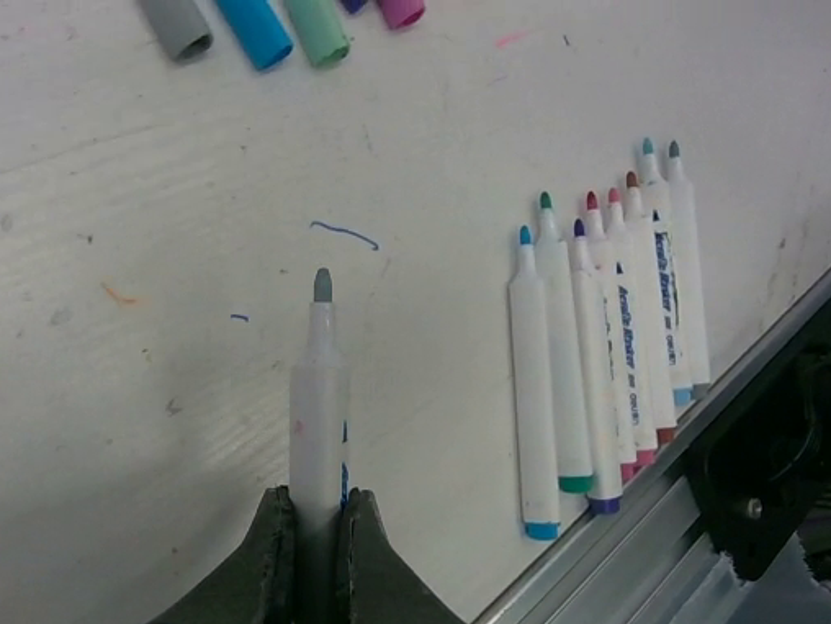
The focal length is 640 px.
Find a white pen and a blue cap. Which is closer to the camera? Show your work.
White pen: at (530, 344), depth ≈ 23.0 cm
Blue cap: at (269, 33), depth ≈ 17.9 cm
Depths: 17.9 < 23.0
Answer: blue cap
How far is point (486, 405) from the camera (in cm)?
22.5
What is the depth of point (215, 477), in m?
0.176
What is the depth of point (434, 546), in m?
0.212
